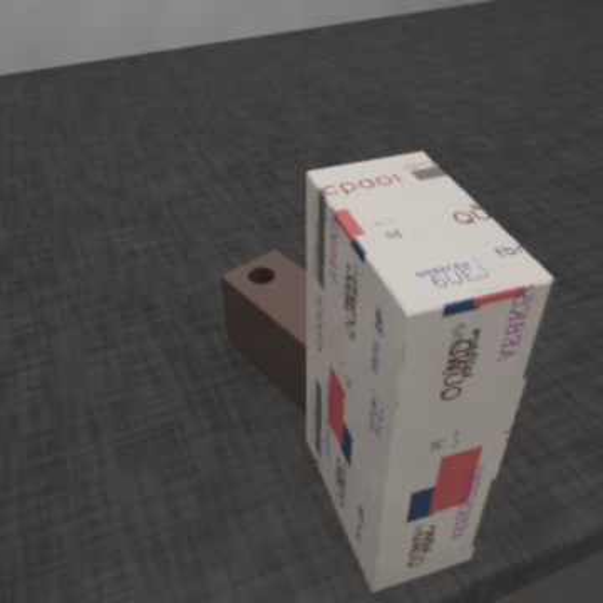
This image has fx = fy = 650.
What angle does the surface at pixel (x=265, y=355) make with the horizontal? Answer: 90°
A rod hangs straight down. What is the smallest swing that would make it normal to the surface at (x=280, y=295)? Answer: 0°
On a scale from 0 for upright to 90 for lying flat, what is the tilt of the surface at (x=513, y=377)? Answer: 0°
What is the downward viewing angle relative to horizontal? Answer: 40°
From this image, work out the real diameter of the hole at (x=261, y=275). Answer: 0.7 inches
